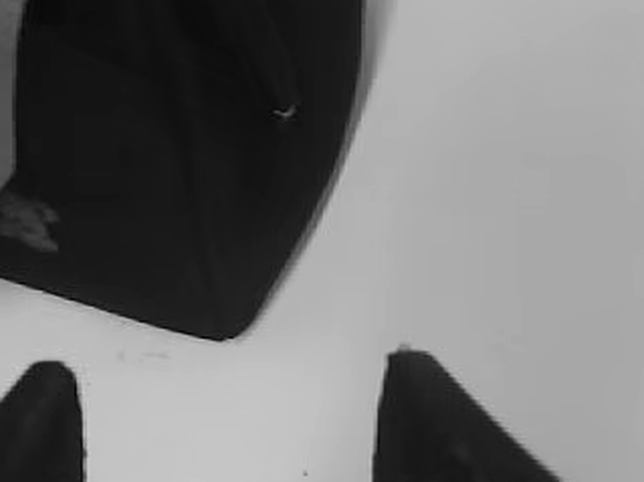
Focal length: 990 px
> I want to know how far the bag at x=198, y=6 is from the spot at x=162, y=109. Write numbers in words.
Twenty-eight millimetres
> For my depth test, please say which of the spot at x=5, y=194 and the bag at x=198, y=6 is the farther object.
The spot at x=5, y=194
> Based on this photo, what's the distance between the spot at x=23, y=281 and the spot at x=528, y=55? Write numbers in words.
Two hundred twenty-one millimetres
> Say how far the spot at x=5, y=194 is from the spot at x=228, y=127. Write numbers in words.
Seventy-seven millimetres
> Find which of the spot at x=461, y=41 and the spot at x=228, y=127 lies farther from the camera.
The spot at x=461, y=41
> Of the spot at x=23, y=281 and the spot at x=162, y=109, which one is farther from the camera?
The spot at x=23, y=281
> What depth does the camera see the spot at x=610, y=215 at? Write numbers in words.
Three hundred eighty-eight millimetres
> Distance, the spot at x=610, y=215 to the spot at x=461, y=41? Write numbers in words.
Ninety-four millimetres
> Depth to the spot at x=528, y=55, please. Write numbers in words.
Four hundred thirteen millimetres
